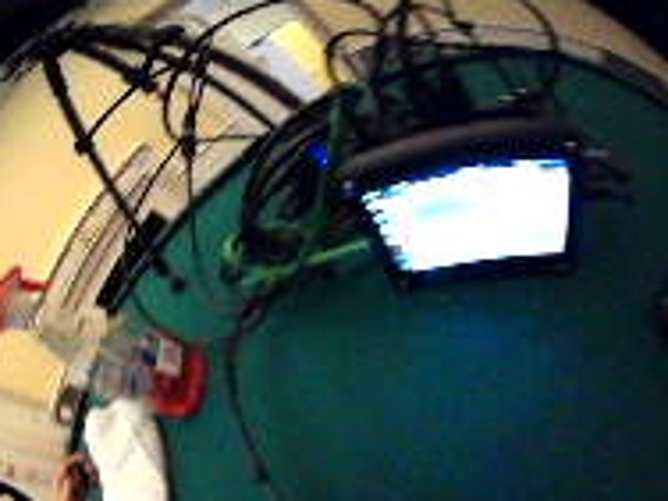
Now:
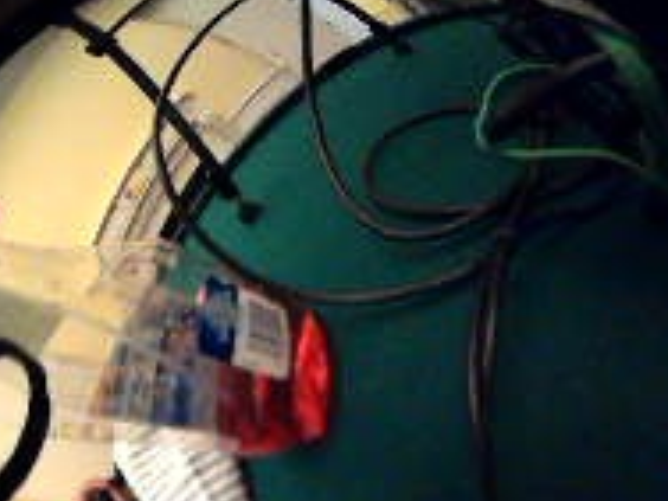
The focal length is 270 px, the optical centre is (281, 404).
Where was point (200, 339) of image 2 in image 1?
[143, 358]
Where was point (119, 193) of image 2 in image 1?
[76, 231]
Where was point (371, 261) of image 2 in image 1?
[224, 322]
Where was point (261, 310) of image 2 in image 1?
[169, 348]
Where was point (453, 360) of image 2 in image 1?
[241, 362]
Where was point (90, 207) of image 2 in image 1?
[47, 248]
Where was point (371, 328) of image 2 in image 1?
[219, 354]
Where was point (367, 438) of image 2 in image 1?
[213, 401]
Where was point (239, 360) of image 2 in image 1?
[159, 367]
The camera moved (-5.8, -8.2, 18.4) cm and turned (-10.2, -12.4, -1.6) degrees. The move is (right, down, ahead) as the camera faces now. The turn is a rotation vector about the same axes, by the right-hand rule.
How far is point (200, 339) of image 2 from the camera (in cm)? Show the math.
In image 1: (143, 358)
Lens distortion: too large to triangulate
Depth ≈ 11.5 cm
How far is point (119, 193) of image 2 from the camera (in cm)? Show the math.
In image 1: (76, 231)
Lens distortion: too large to triangulate
Depth ≈ 175.7 cm
